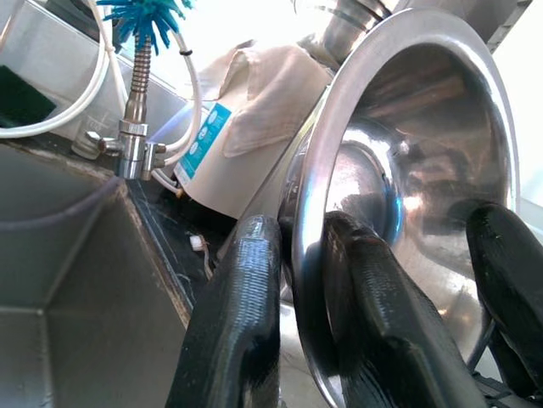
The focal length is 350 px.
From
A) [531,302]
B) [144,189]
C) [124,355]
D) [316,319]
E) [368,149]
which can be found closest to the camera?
[316,319]

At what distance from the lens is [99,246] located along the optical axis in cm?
41.0

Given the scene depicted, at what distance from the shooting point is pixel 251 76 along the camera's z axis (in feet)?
1.33

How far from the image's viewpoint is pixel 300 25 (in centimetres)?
47.0

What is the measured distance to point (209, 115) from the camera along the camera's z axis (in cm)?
48.0

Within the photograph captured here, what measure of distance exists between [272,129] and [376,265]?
1.214ft

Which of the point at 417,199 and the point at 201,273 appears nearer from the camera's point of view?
the point at 417,199

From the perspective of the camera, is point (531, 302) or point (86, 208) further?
point (86, 208)

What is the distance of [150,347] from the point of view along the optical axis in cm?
30.1

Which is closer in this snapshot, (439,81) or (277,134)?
(439,81)

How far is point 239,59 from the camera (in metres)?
0.41

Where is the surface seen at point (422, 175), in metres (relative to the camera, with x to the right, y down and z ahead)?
(0.073, -0.013, 0.161)

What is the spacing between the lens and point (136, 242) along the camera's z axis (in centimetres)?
35.9

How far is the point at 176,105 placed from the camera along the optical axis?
49.3 cm

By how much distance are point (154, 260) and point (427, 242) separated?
0.26m

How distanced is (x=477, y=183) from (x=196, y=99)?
312mm

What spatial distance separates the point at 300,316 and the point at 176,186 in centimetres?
42.7

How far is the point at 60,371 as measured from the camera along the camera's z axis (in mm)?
391

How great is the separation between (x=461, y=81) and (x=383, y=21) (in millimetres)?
56

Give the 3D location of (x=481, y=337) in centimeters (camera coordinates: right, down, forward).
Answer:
(8.6, 5.5, 13.6)

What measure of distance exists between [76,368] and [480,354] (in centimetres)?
40.5

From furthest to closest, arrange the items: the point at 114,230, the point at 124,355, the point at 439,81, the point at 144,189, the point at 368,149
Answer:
the point at 144,189, the point at 114,230, the point at 124,355, the point at 368,149, the point at 439,81

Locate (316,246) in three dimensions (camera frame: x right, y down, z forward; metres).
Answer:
(0.011, 0.011, 0.081)
